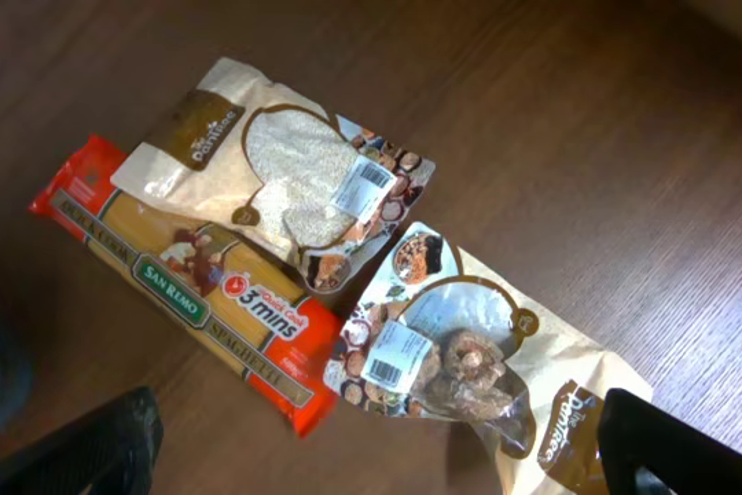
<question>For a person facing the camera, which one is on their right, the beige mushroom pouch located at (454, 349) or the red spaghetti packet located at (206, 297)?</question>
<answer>The red spaghetti packet.</answer>
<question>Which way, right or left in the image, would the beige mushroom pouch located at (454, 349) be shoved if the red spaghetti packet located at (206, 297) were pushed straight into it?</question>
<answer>Right.</answer>
